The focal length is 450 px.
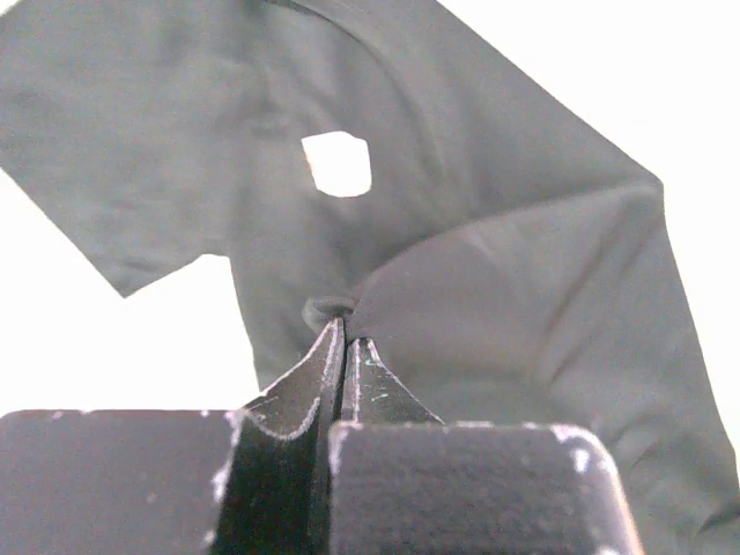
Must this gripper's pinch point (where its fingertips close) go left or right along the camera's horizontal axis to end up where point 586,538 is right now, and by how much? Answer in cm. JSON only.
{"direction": "right", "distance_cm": 2.0}

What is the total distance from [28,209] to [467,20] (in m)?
0.269

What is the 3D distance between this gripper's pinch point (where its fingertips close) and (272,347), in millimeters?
147

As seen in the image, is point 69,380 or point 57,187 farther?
point 69,380

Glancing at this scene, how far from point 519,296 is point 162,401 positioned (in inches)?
8.92

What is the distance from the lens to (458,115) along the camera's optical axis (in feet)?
0.890

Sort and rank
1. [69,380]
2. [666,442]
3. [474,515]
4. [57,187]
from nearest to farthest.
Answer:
[474,515]
[57,187]
[69,380]
[666,442]

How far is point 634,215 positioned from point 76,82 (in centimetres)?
31.8

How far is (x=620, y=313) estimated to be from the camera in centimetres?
28.1

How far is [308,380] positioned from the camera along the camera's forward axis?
96 millimetres

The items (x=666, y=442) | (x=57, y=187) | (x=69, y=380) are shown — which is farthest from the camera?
(x=666, y=442)

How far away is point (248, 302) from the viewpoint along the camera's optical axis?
276 millimetres

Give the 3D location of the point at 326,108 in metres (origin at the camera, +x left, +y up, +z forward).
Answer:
(0.024, 0.099, 0.259)

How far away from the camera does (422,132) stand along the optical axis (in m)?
0.270

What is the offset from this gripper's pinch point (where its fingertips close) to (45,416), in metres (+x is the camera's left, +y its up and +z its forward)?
(0.019, 0.007, -0.115)

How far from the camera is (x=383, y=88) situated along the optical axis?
0.261m

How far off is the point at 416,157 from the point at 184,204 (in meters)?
0.139

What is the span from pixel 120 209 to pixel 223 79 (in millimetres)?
93

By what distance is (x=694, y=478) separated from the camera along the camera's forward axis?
0.309 m

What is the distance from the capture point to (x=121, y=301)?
264 millimetres

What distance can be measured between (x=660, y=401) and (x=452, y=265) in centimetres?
17.3

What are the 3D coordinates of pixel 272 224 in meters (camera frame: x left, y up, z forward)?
(0.057, 0.033, 0.268)

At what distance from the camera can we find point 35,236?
24.9cm

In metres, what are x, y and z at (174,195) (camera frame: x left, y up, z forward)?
(0.110, 0.048, 0.256)

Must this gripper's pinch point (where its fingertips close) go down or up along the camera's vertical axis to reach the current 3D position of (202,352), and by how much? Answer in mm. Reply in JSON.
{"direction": "down", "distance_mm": 26}

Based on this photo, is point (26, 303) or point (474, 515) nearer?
point (474, 515)
